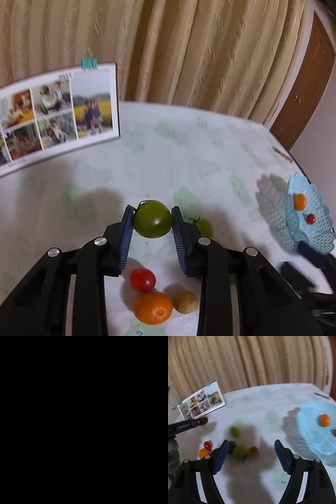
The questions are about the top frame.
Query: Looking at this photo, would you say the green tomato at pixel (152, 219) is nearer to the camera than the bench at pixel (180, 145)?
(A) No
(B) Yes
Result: (B)
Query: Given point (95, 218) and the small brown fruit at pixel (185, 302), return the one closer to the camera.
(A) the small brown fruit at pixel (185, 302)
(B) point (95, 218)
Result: (A)
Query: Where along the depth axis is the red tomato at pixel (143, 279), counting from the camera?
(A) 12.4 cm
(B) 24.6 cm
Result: (A)
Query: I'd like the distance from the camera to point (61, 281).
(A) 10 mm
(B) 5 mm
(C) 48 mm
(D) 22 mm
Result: (C)
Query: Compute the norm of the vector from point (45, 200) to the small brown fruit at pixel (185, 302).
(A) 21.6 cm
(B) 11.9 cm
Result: (A)
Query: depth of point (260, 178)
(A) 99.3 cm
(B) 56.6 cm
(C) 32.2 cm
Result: (C)
